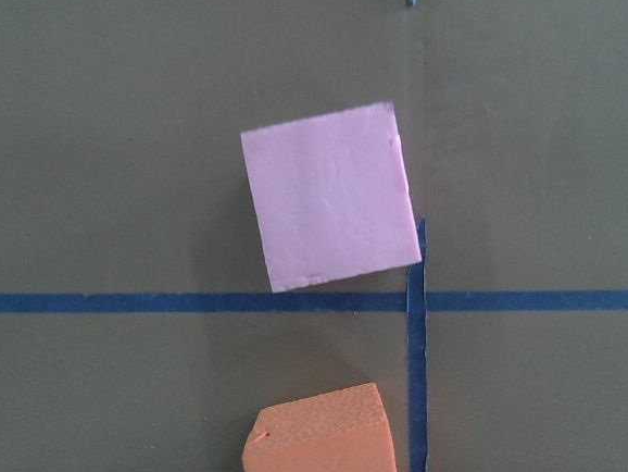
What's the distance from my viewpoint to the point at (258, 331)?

Depth: 25.6 centimeters.

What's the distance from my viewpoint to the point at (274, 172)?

Depth: 19.6 centimeters.

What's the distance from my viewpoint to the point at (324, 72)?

Depth: 25.5 centimeters.

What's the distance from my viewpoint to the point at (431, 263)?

Depth: 25.3 centimeters.

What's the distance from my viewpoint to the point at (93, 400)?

Depth: 26.0 centimeters.

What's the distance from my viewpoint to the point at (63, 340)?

Depth: 26.0 centimeters.

